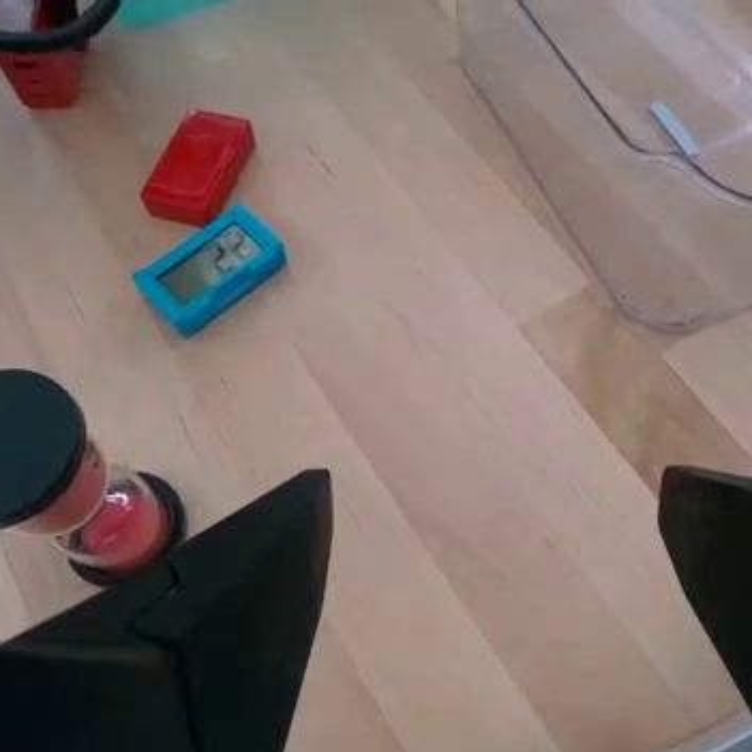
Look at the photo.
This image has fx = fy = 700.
Between the red block at pixel (193, 178) and the black-capped red sand timer, the end effector is closest to the black-capped red sand timer.
